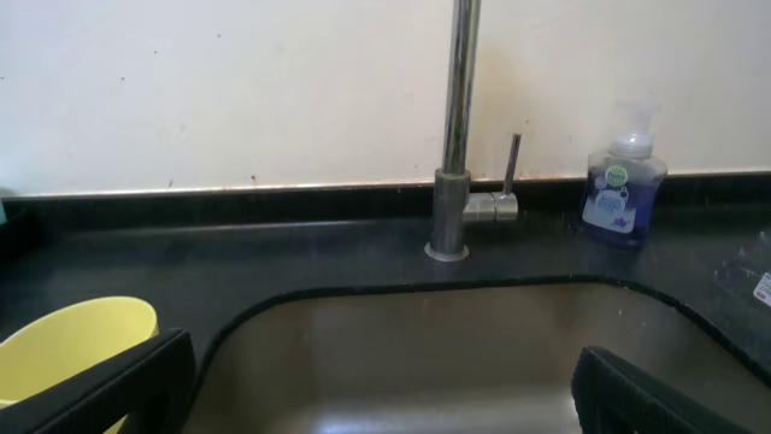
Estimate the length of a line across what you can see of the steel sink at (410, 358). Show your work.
True size ≈ 42.1 cm
Opposite edges: (207, 358), (741, 358)
Size in pixels = 741 − 207 = 534 px
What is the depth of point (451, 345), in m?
0.397
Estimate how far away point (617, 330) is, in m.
0.386
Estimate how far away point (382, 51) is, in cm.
43.2
